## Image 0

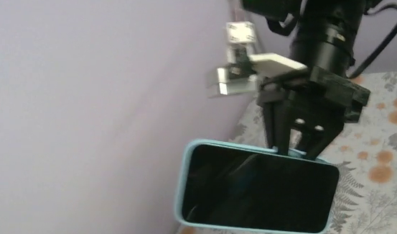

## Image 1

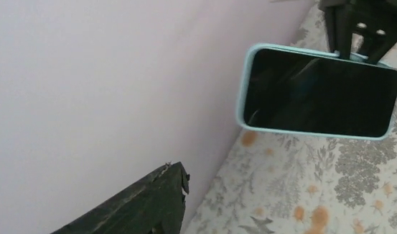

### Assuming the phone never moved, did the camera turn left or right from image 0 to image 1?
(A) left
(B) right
A

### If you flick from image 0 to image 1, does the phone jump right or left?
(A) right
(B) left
A

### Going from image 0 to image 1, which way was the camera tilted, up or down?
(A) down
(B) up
A

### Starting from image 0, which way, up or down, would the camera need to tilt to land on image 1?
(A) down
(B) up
A

